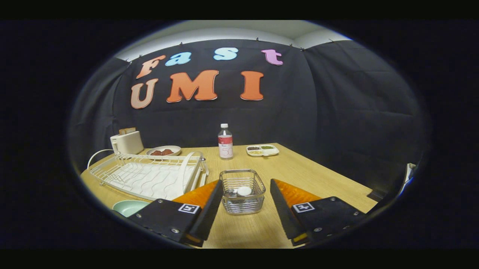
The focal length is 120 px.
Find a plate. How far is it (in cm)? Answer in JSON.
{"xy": [263, 151], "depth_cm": 60.3}
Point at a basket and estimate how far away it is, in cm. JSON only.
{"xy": [241, 204], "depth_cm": 21.0}
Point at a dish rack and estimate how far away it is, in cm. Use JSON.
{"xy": [153, 178], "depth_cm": 32.3}
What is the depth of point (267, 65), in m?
0.710
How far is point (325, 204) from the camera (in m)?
0.065
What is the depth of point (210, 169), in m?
0.438
